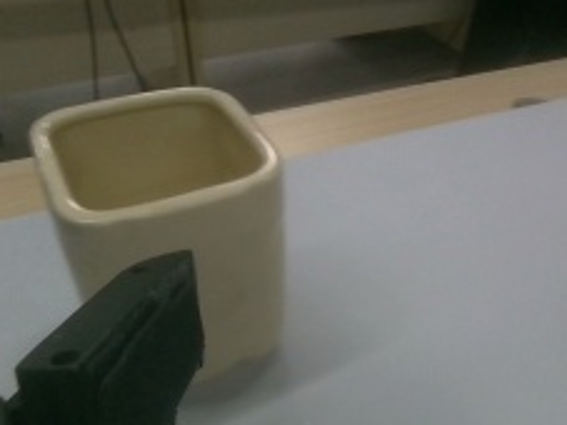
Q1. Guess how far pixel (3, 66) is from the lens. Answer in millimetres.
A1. Approximately 1283 mm.

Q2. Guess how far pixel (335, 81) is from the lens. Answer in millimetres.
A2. Approximately 1959 mm.

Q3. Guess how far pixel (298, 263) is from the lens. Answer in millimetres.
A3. Approximately 315 mm.

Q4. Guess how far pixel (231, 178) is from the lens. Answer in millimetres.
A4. Approximately 261 mm.

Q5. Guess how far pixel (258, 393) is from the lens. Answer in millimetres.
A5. Approximately 250 mm.

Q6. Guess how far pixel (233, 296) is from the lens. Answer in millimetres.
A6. Approximately 226 mm.

